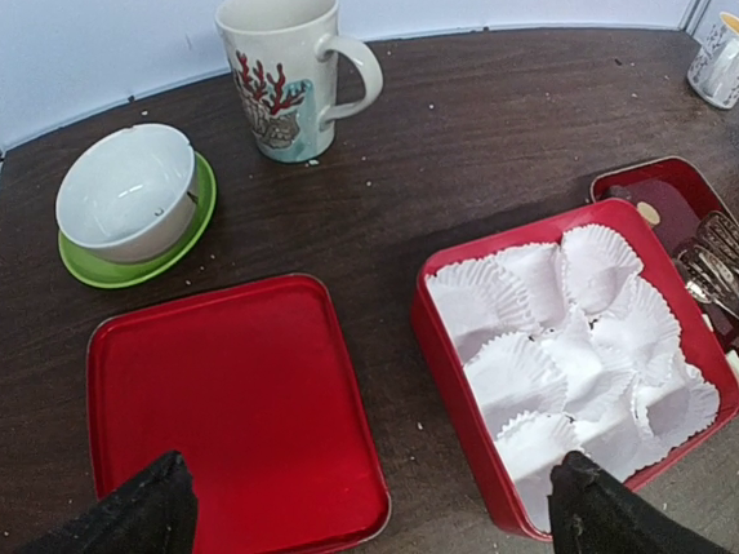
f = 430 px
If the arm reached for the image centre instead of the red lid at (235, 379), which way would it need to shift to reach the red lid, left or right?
left

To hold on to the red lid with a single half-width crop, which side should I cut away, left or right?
right

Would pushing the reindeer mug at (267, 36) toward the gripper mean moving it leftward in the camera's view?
no

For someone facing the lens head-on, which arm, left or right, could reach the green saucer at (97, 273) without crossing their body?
right

